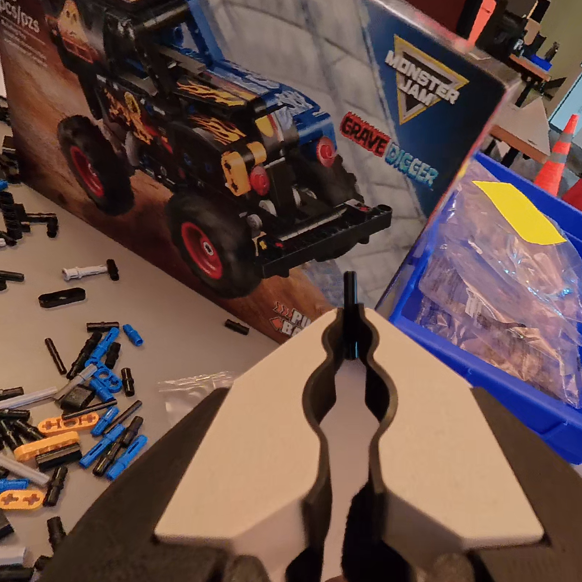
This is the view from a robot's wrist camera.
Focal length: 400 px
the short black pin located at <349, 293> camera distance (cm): 13.8
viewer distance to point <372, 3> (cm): 17.1
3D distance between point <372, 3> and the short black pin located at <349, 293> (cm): 11.7
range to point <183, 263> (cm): 29.1
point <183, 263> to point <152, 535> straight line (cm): 23.9
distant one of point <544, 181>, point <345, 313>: point <544, 181>
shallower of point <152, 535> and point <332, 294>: point <152, 535>
